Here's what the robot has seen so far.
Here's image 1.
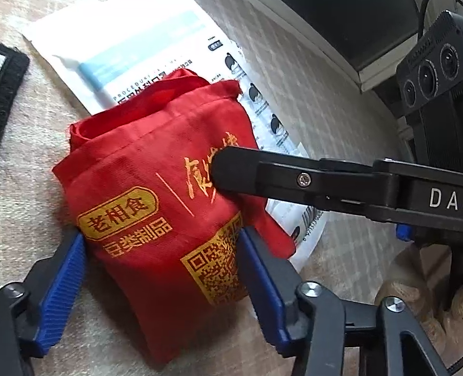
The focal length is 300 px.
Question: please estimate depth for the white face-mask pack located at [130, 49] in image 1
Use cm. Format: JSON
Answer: {"result_cm": 15.8}

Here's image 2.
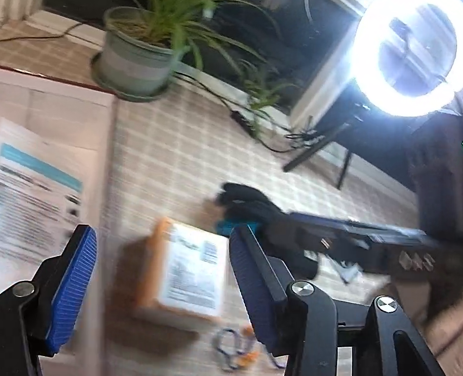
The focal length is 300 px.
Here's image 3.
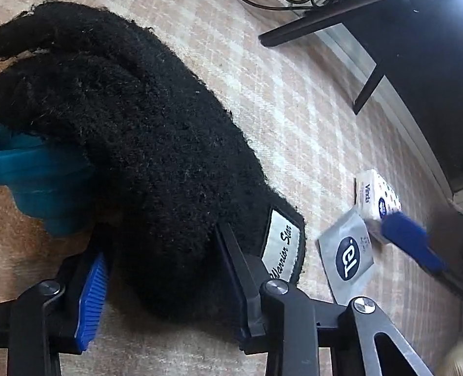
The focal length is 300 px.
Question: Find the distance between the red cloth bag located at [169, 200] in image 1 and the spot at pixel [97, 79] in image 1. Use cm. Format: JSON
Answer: {"result_cm": 8.7}

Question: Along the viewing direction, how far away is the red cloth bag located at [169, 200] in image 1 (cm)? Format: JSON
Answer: {"result_cm": 11.3}

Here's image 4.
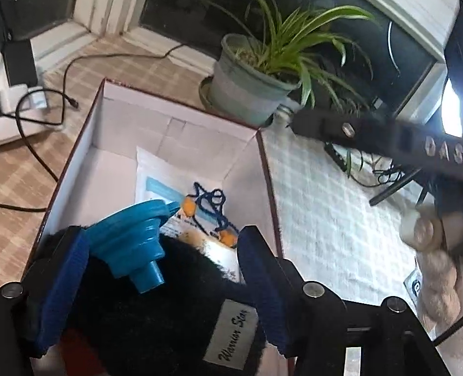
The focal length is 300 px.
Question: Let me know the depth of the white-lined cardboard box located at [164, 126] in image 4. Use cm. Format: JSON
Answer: {"result_cm": 32.9}

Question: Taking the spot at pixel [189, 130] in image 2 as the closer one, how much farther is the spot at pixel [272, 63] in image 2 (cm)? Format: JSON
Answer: {"result_cm": 9.9}

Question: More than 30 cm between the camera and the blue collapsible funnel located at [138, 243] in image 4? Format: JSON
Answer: {"result": false}

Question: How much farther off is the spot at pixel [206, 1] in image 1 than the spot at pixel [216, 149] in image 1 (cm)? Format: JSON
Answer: {"result_cm": 19.2}

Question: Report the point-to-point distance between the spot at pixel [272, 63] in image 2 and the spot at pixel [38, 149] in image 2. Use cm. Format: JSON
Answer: {"result_cm": 49.8}

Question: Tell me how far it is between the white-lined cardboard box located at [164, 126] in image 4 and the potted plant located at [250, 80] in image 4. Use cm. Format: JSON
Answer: {"result_cm": 18.0}

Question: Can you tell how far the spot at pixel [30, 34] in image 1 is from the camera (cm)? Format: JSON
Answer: {"result_cm": 13.4}

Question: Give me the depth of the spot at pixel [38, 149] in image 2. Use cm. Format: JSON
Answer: {"result_cm": 28.0}

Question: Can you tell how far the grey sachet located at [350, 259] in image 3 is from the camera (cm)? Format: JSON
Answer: {"result_cm": 24.1}

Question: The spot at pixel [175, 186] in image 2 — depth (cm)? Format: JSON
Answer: {"result_cm": 40.8}

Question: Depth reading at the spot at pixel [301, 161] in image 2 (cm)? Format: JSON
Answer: {"result_cm": 57.4}

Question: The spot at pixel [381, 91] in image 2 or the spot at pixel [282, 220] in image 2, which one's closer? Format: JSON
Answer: {"result": "spot at pixel [282, 220] in image 2"}

